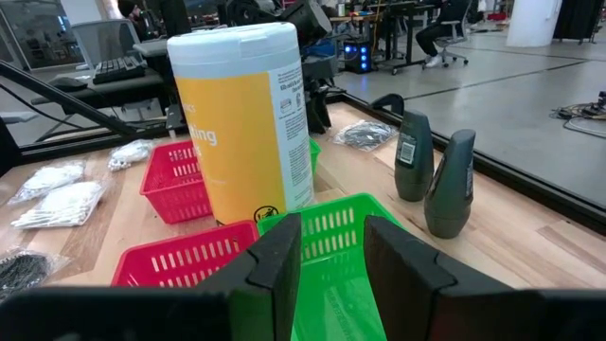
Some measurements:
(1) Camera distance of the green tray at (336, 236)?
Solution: 30 centimetres
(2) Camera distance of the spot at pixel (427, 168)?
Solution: 35 centimetres
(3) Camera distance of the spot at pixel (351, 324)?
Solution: 24 centimetres
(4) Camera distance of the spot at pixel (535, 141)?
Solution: 246 centimetres
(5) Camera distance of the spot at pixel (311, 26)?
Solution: 50 centimetres
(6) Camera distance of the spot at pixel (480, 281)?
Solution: 6 centimetres
